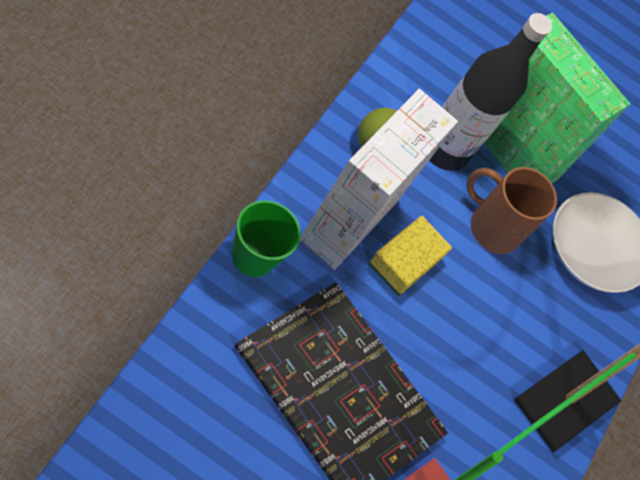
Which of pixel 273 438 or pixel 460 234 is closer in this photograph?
pixel 273 438

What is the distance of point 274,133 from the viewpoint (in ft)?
8.698

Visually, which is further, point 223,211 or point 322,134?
point 223,211

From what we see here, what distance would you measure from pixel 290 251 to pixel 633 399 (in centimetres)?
137.2

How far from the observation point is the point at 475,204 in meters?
1.709

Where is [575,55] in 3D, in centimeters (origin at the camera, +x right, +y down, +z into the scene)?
(33.3, -24.0, 159.5)

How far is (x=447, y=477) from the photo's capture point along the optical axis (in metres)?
1.498

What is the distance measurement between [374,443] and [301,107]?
132.9 centimetres

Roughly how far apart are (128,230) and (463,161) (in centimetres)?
94.8

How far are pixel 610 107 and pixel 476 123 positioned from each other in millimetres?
173

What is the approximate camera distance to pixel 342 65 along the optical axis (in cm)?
278.7

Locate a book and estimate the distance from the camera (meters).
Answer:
(341, 389), 1.511 meters

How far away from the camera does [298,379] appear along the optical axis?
59.06 inches

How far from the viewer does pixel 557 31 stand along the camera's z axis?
5.262 feet

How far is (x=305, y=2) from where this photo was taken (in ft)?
9.303

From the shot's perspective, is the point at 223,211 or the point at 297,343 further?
the point at 223,211

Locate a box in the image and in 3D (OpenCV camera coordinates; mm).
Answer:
(377,178), at (67, -71, 1421)

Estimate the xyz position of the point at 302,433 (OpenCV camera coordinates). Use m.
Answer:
(-0.021, 0.232, 1.471)

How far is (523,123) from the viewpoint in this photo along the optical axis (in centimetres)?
167.4
